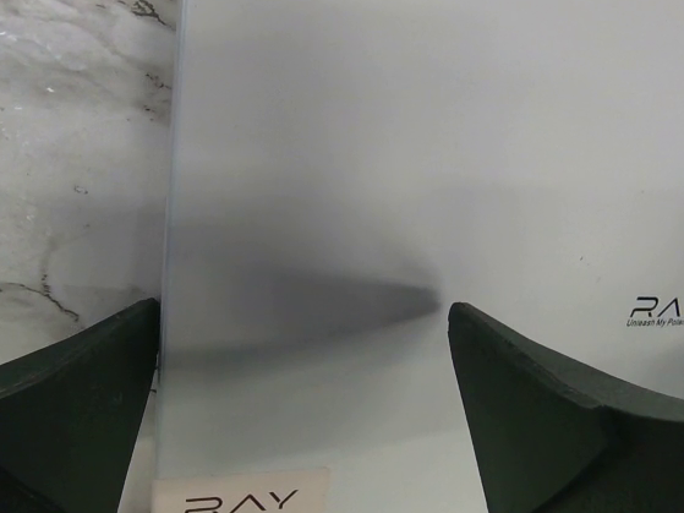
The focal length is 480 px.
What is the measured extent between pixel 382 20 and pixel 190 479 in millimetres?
153

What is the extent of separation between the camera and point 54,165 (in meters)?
0.13

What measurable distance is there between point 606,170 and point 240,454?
159 millimetres

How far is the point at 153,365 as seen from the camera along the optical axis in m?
0.14

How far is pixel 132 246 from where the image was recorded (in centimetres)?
14.1

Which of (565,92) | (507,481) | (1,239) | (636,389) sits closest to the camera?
(636,389)

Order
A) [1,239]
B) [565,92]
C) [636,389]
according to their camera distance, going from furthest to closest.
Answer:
[565,92]
[1,239]
[636,389]

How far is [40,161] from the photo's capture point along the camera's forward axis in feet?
0.41

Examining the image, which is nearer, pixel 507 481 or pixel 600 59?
pixel 507 481

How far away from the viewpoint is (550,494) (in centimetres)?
8.5

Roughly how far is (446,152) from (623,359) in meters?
0.13

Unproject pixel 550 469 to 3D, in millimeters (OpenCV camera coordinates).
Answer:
(37, 37, 85)

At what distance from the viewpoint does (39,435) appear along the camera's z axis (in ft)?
0.28

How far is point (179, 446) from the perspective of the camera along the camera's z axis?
15.2cm

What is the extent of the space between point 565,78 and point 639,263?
81mm

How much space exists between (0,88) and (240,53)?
6.0 centimetres

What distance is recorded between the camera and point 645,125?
6.64 inches

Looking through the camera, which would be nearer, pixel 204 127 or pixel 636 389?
pixel 636 389

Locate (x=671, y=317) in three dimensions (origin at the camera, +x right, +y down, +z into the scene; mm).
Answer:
(137, 25, 202)

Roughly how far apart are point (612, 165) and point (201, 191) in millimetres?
140

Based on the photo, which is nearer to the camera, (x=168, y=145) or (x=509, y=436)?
(x=509, y=436)

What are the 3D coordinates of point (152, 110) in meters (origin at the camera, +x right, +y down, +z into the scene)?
(-0.052, -0.040, 0.129)

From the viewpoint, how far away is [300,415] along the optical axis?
0.16 metres
